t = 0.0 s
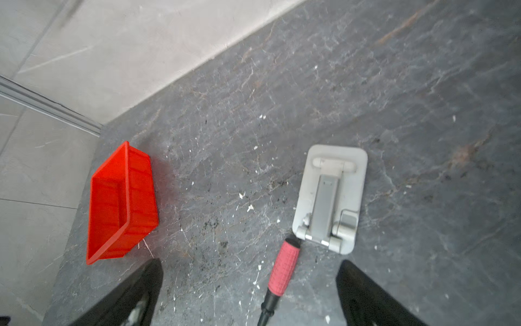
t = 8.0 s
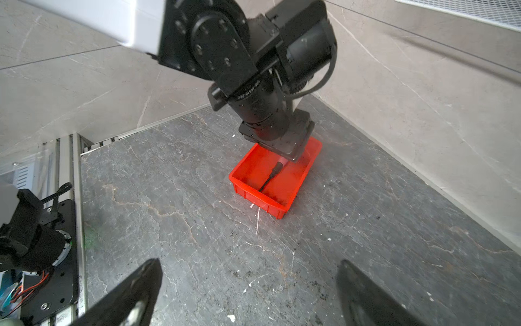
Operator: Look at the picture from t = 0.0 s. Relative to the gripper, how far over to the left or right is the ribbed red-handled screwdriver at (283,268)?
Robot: 39 millimetres to the right
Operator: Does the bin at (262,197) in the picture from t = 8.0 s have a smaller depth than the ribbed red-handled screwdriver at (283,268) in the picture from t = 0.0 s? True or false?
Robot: false
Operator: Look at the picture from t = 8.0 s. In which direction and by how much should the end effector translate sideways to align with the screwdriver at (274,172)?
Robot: 62 millimetres to the right
